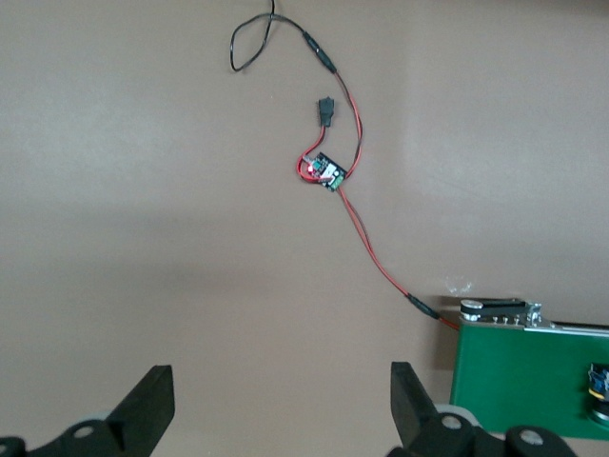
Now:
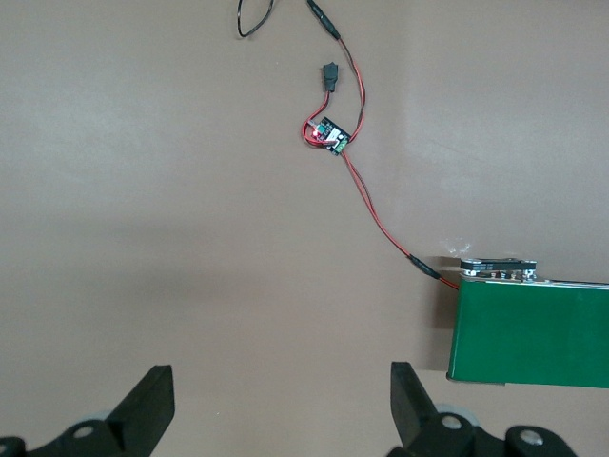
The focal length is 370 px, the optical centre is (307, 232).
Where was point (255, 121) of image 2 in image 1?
[248, 156]
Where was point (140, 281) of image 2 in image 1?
[131, 317]
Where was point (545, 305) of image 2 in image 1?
[550, 351]
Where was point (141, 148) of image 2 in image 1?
[132, 183]
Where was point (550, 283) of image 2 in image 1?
[555, 328]
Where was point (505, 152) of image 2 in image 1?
[509, 189]
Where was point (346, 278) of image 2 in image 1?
[342, 317]
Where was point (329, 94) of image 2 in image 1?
[325, 129]
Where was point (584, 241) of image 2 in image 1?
[592, 281]
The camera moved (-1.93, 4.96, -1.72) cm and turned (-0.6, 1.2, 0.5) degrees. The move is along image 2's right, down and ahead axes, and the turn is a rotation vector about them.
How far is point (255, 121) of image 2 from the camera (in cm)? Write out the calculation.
Same point in image 1: (248, 156)
Lens distortion: small
Corrected for the turn = (248, 156) rotated by (0.6, -1.2, -0.5) degrees = (239, 152)
Shift in y = 152 - 121 = 31 px
Pixels from centre = 152 - 232 = -80 px
Depth = (focal length * move down - pixels from centre * move ahead) / shift = (370 * 4.96 - (-80) * (-1.72)) / 31 = (1835.2 - 137.6) / 31 = 1697.6 / 31 = 54.8 cm
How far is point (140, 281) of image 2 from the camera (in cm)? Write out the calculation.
Same point in image 1: (131, 317)
Lens distortion: small
Corrected for the turn = (131, 317) rotated by (0.6, -1.2, -0.5) degrees = (123, 315)
Shift in y = 315 - 281 = 34 px
Pixels from centre = 315 - 232 = 83 px
Depth = (focal length * move down - pixels from centre * move ahead) / shift = (370 * 4.96 - 83 * (-1.72)) / 34 = (1835.2 - (-142.76)) / 34 = 1977.96 / 34 = 58.2 cm
